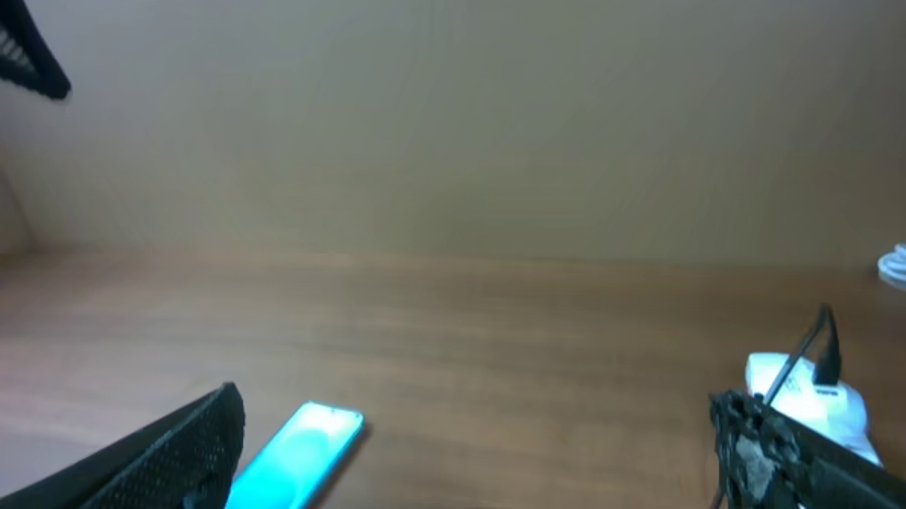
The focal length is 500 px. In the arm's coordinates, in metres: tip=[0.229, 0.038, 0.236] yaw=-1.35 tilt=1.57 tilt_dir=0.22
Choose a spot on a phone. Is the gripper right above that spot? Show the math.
Phone: pixel (278, 483)
Going straight down, the gripper lands: below the image
Offset right in the image ≈ -0.172 m
Offset up in the image ≈ 0.189 m
Image right, in the arm's axes = (cos(yaw), sin(yaw)) = (cos(-1.35), sin(-1.35)) = (0.219, -0.976)
Image up, in the arm's axes = (-sin(yaw), cos(yaw)) = (0.976, 0.219)
Move = offset right × image right + offset up × image up = -0.172 × (0.219, -0.976) + 0.189 × (0.976, 0.219) = (0.147, 0.209) m
Goal = tip + move = (0.229, 0.038) + (0.147, 0.209) = (0.376, 0.247) m
Distance to move = √(0.147² + 0.209²) = 0.256 m
Lined up (within 0.02 m)? 0.256 ≥ 0.02, so no
